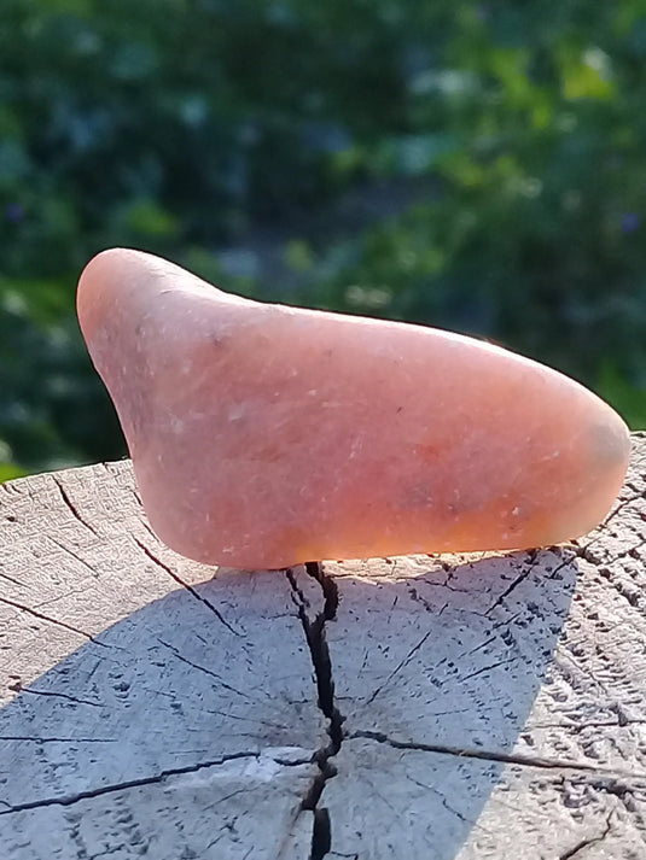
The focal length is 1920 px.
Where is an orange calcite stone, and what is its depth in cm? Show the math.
Pixel: (338, 427)
Endpoints: (102, 374), (614, 490)
Span in the image = √((614 − 102)² + (490 − 374)²) = 525 px
Real span ≈ 5.0 cm
Depth = focal length × real span / span in the image = 1920 × 5.0 / 525 = 18.3 cm
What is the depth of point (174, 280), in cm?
18.6
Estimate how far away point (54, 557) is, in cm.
19.2
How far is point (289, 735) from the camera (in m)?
0.162
